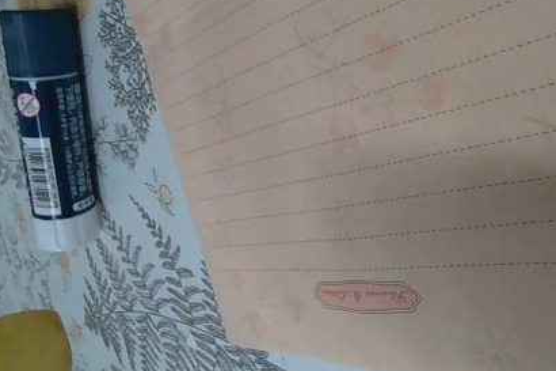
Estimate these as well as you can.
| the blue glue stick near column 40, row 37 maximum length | 0.096 metres |
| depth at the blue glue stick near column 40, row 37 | 0.195 metres |
